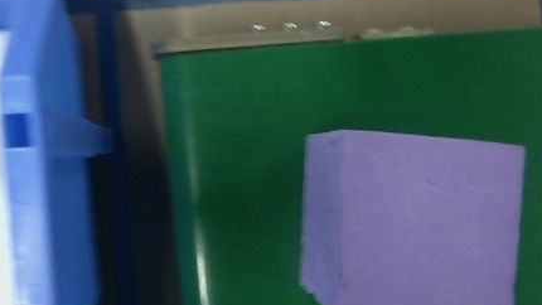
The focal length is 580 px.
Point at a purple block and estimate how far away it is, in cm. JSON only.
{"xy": [414, 230], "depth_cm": 21.6}
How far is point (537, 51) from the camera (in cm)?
24.5
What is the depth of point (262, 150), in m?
0.240
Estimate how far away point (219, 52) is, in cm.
24.1
